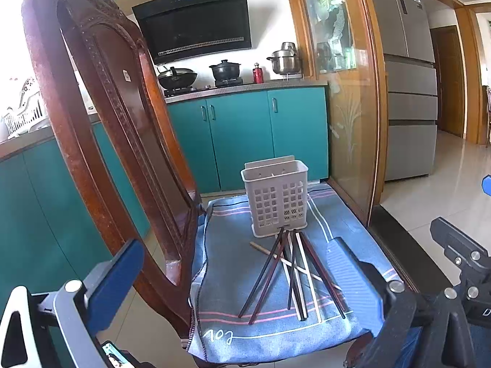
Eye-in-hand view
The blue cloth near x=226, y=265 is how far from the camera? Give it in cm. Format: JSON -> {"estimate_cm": 43.5}
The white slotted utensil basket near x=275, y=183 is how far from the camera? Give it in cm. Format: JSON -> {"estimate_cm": 46.8}
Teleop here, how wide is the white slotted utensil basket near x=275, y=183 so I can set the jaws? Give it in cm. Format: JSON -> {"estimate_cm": 13.3}
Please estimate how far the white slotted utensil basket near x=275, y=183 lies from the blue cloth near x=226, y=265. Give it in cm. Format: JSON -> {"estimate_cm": 20.0}
